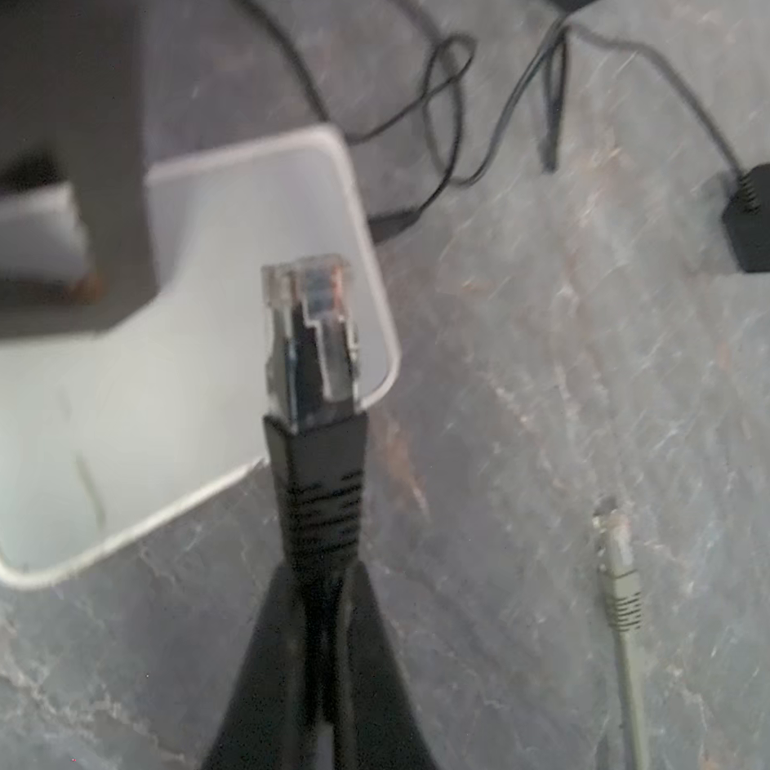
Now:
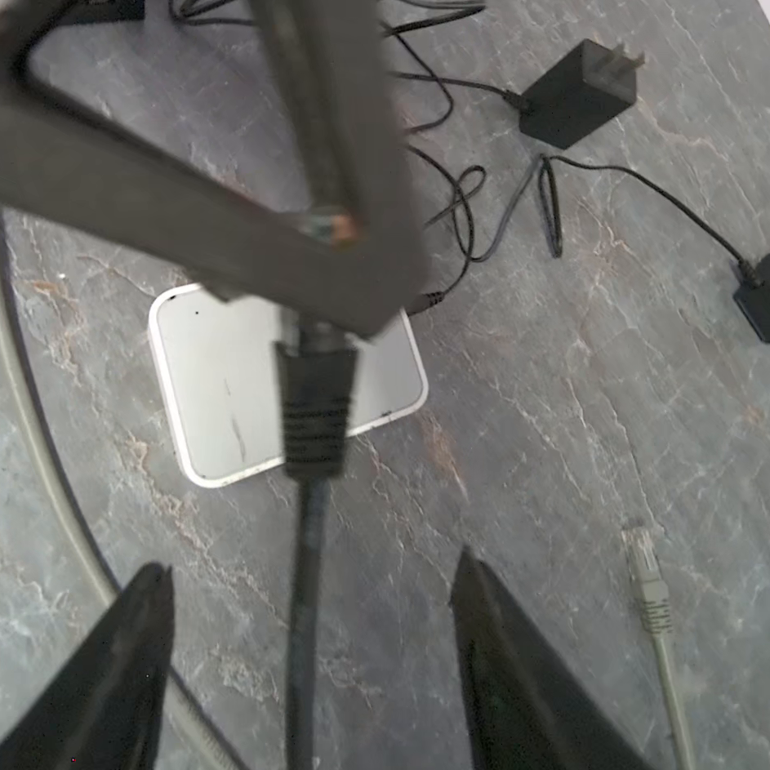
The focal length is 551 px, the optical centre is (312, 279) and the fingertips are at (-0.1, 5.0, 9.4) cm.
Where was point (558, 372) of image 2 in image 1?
[541, 331]
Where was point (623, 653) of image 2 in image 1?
[585, 654]
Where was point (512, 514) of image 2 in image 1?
[479, 524]
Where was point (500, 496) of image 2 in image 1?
[467, 504]
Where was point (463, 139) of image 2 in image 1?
out of view
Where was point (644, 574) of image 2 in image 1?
[618, 567]
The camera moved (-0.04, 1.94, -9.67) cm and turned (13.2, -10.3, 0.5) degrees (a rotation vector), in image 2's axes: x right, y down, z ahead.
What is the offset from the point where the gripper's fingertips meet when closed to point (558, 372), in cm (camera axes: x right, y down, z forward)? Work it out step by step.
Match in image 1: (541, 331)
Lens distortion: small
Corrected for the turn = (541, 331) rotated by (-13.2, 10.3, -0.5) degrees = (686, 474)
Disparity in x = 686 − 558 = 128 px
Pixels from centre = 686 − 312 = 374 px
Depth = (focal length × move right − pixels from centre × move ahead) / disparity = (551 × (-0.04) − 374 × (-9.67)) / 128 = (-22.04 − (-3616.58)) / 128 = 3594.54 / 128 = 28.1 cm
Right of the camera ≈ 12.5 cm
Down from the camera ≈ 4.4 cm
Offset = (right, down, depth) − fingertips = (12.5, 4.4, 28.1) − (-0.1, 5.0, 9.4) = (12.6, -0.6, 18.7) cm
Between the fingers? no
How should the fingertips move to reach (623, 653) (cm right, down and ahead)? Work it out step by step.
Match in image 1: (585, 654)
Lens distortion: small
Corrected for the turn = (585, 654) rotated by (-13.2, 10.3, -0.5) degrees = (819, 953)
Disparity in y = 953 − 653 = 300 px
Pixels from centre = 953 − 279 = 674 px
Depth = (focal length × move down − pixels from centre × move ahead) / disparity = (551 × 1.94 − 674 × (-9.67)) / 300 = (1068.94 − (-6517.58)) / 300 = 7586.52 / 300 = 25.3 cm
Right of the camera ≈ 14.3 cm
Down from the camera ≈ 16.1 cm
Offset = (right, down, depth) − fingertips = (14.3, 16.1, 25.3) − (-0.1, 5.0, 9.4) = (14.4, 11.1, 15.9) cm
Between the fingers? no
